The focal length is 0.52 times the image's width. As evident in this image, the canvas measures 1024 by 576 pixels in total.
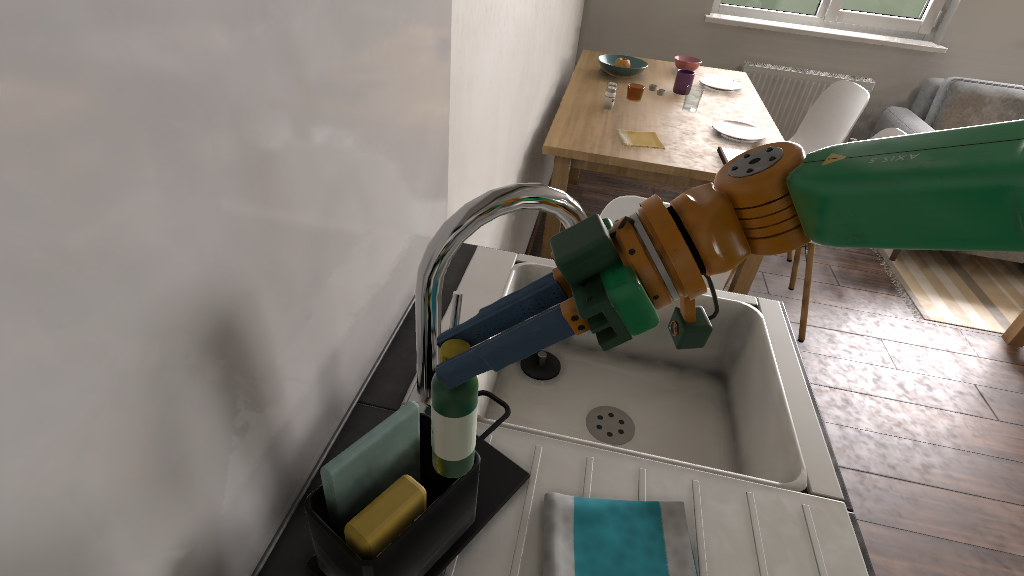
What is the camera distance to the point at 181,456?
0.370 m

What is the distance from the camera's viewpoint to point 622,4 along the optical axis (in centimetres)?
321.2

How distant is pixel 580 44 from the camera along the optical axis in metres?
3.381

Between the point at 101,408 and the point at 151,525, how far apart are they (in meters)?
0.106

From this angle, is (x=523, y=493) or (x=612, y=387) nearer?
(x=523, y=493)

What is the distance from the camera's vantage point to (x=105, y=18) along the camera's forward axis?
0.839ft

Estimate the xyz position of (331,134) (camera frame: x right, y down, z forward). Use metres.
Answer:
(-0.162, -0.138, 0.491)

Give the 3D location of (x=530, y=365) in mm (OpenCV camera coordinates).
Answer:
(33, 136, 962)

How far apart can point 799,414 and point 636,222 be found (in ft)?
1.724

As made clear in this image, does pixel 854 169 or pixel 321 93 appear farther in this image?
pixel 321 93

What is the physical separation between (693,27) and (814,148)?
1.069 metres

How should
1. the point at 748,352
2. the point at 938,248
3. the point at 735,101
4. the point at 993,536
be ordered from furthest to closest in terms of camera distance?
the point at 735,101
the point at 993,536
the point at 748,352
the point at 938,248

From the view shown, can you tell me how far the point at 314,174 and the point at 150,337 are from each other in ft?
0.668

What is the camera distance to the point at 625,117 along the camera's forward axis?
212.2 centimetres

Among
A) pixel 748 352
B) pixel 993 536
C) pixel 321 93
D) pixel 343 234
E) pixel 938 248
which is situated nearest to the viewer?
pixel 938 248

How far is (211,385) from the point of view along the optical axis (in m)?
0.388

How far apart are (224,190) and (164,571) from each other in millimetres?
264

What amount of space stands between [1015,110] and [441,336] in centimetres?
380.2

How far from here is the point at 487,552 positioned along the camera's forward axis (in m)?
0.531

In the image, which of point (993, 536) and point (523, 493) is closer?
point (523, 493)

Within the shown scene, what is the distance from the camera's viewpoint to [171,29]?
294 mm

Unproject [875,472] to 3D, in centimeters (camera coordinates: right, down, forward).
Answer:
(119.1, 60.4, 179.0)

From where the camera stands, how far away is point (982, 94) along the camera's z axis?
9.421 feet
